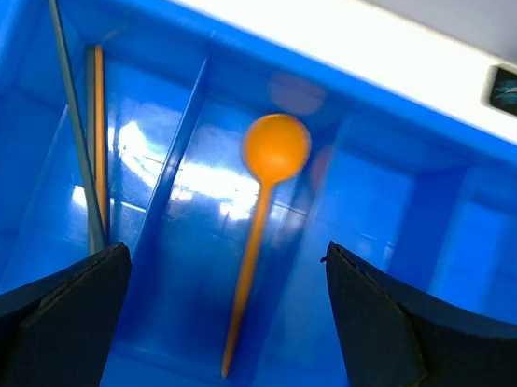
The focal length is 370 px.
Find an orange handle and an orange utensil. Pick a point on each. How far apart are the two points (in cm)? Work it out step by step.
Orange handle: pixel (254, 242), depth ≈ 24.1 cm
Orange utensil: pixel (276, 144), depth ≈ 22.7 cm
Offset across the image ≈ 6.4 cm
Depth offset = 24.1 - 22.7 = 1.4 cm
Total distance = √(offset across the image² + depth offset²) = √(6.4² + 1.4²) = 6.6 cm
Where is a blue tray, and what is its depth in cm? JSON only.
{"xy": [434, 200], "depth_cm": 22.9}
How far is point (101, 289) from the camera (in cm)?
11.9
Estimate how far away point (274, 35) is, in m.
0.249
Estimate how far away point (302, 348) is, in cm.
25.1
